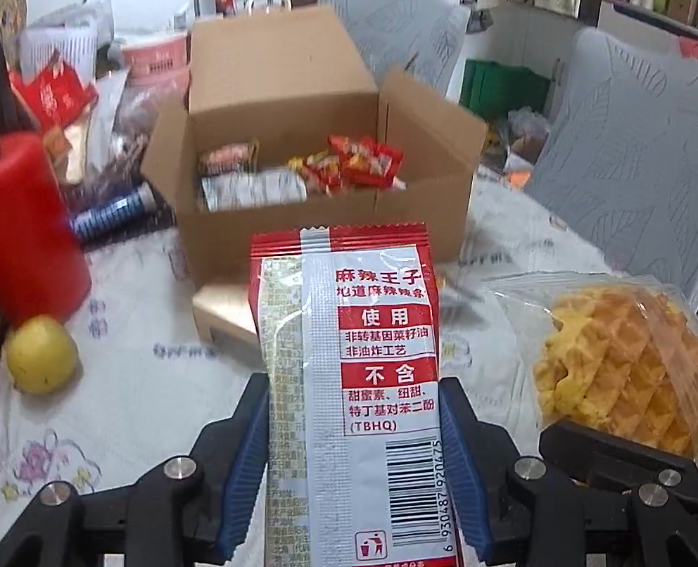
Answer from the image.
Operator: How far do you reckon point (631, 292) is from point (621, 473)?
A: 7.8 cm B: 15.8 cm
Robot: A
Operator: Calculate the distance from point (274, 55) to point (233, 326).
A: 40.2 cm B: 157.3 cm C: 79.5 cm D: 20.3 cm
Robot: A
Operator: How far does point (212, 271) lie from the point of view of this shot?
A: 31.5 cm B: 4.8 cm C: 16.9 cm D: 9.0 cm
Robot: A
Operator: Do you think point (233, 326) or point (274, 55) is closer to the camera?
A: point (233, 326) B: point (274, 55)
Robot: A
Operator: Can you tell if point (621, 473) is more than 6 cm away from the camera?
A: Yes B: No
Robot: A
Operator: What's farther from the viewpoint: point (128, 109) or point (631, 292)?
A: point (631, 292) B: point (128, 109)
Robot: B
